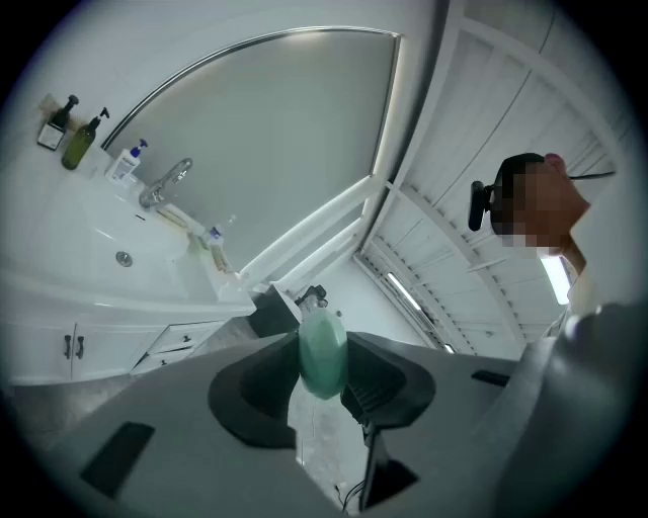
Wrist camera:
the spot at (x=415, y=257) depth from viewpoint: 269 cm
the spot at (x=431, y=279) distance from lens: 264 cm
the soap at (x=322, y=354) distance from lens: 8 cm
